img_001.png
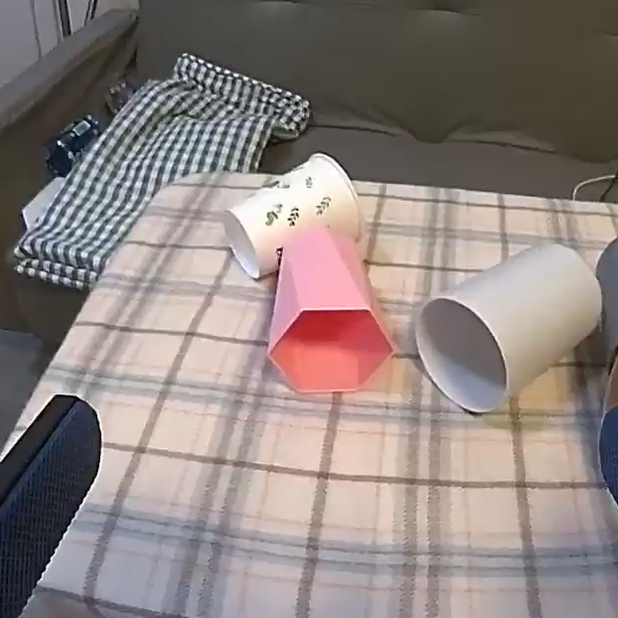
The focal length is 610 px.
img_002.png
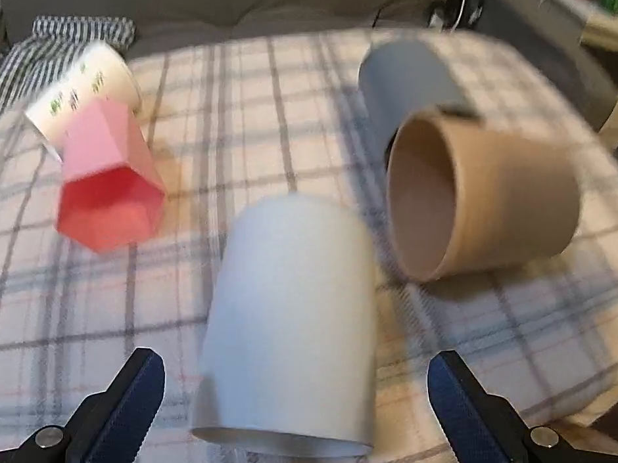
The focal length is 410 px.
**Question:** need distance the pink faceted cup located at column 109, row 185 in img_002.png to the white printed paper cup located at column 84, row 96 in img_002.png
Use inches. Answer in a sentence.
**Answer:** It's about 4.2 inches.

